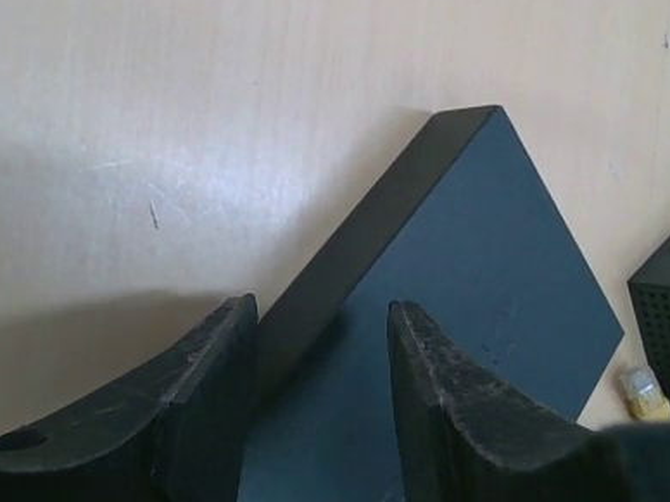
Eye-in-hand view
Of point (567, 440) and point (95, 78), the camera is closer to point (567, 440).
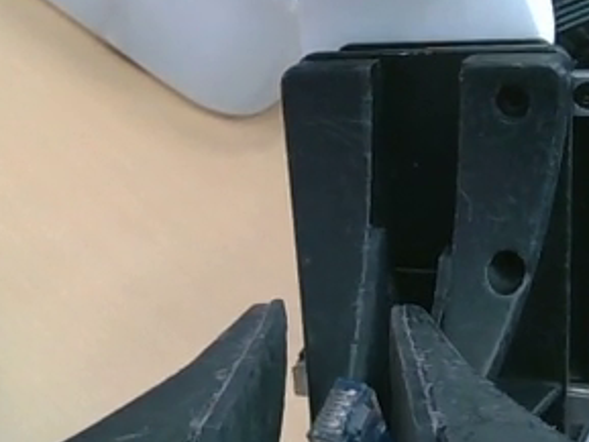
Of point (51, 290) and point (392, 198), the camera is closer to point (392, 198).
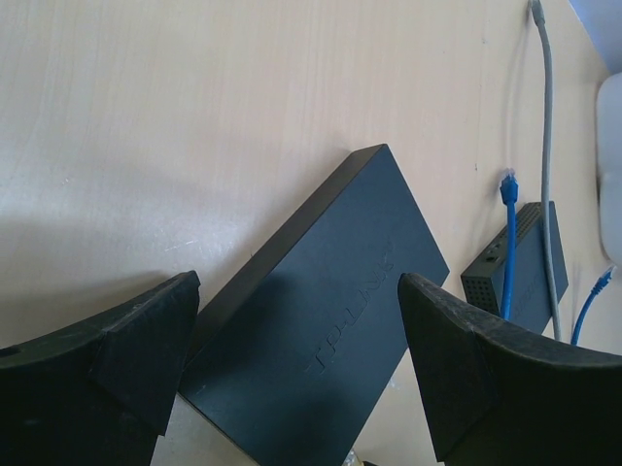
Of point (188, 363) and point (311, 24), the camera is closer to point (188, 363).
